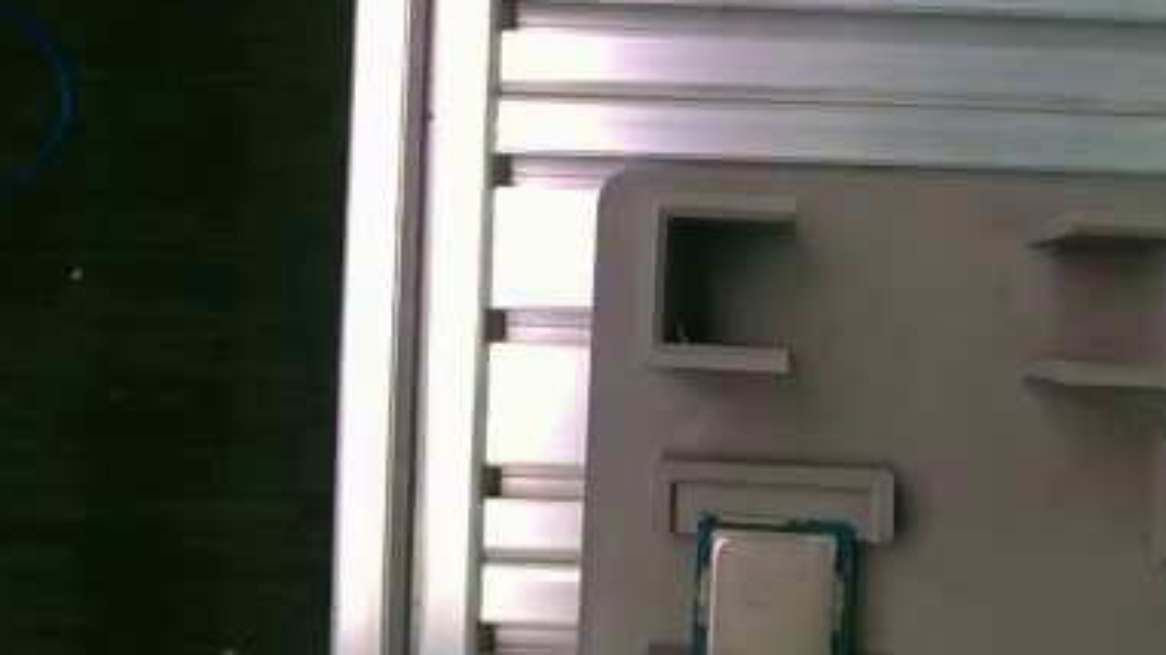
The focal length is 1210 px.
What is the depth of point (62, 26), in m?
1.162
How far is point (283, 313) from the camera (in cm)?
114.9
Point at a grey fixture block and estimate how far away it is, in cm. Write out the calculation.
Pixel: (693, 491)
Edges: (655, 495), (890, 506)
Span in the image = sqrt((890 - 655)**2 + (506 - 495)**2) = 235 px
True span ~ 5.6 cm
Depth = focal length * true span / span in the image = 1210 * 5.6 / 235 = 28.8 cm
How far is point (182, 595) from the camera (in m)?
1.141
